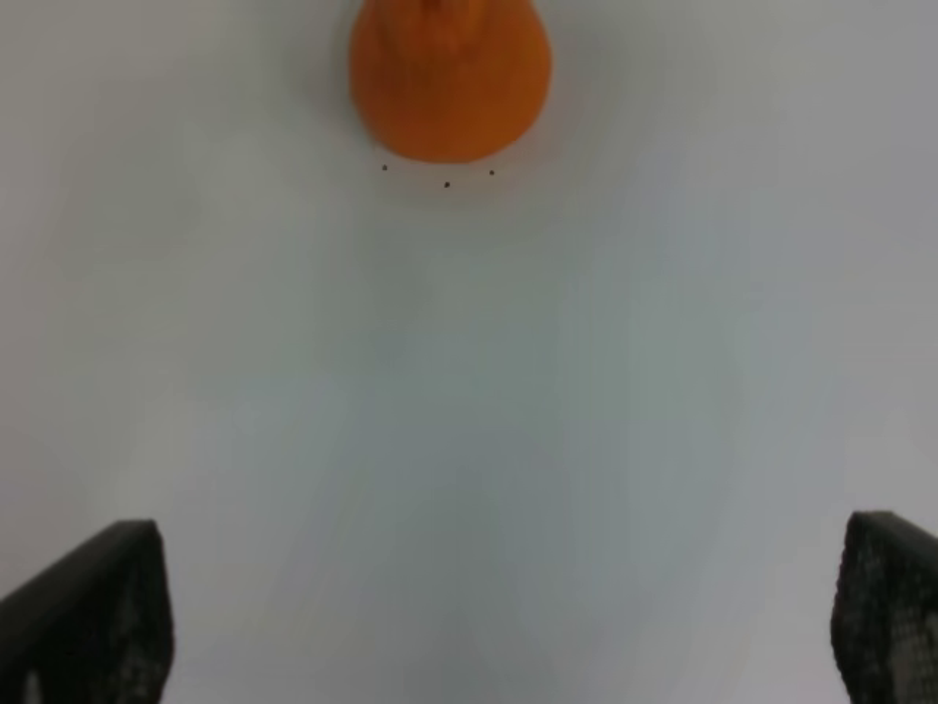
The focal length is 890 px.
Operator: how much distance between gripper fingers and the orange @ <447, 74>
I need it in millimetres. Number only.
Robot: 268
